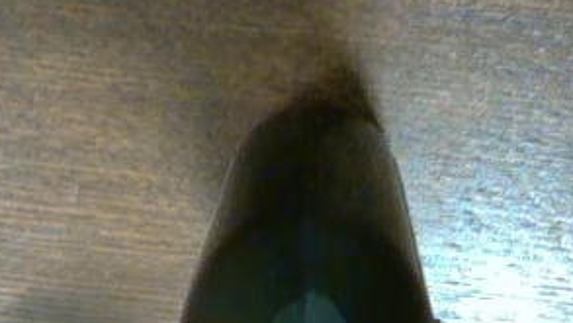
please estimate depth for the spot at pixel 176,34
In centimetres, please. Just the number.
12.5
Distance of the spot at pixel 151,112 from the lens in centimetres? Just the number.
13.2
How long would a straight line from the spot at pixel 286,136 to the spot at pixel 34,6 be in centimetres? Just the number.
5.7
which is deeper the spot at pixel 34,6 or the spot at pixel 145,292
spot at pixel 145,292
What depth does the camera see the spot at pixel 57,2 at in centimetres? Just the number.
12.4
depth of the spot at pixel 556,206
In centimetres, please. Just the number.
13.6
